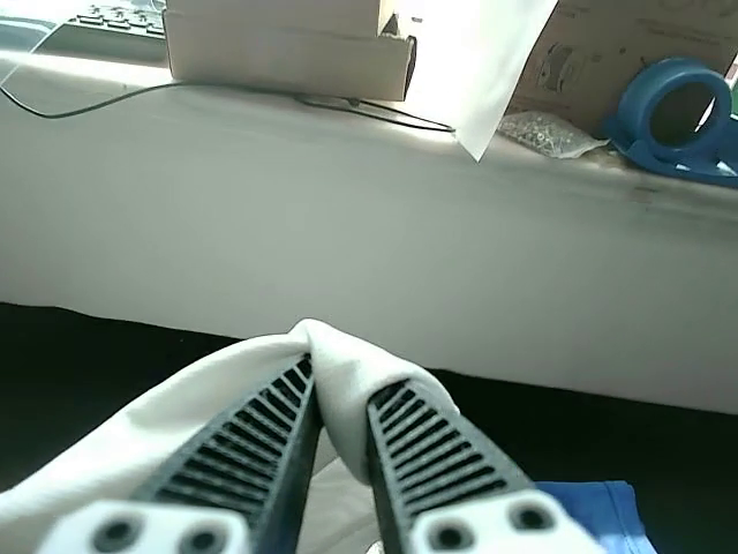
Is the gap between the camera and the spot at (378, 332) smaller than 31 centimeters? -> No
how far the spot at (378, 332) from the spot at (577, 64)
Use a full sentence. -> The actual distance between the spot at (378, 332) and the spot at (577, 64) is close to 30.0 centimeters.
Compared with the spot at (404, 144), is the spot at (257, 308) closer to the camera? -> No
